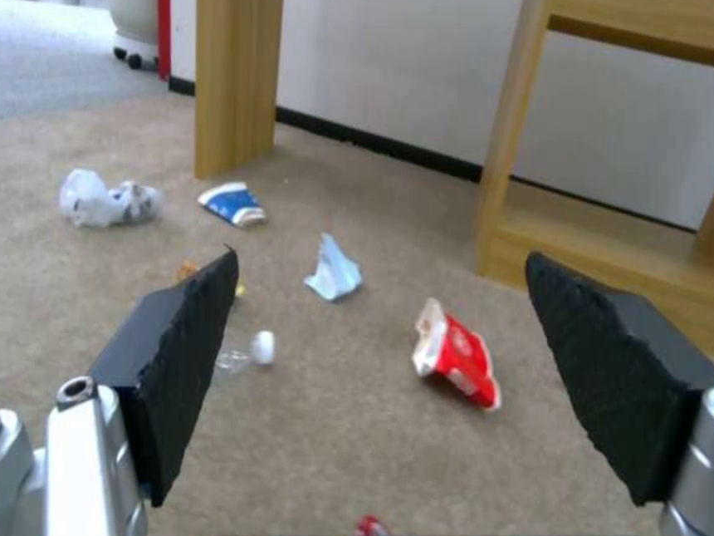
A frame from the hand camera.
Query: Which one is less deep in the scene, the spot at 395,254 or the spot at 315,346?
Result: the spot at 315,346
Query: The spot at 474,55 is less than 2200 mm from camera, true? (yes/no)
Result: yes
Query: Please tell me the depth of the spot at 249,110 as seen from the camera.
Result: 1110 mm
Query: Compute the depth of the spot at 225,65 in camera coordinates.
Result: 955 mm
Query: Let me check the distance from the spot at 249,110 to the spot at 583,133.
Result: 1047 mm
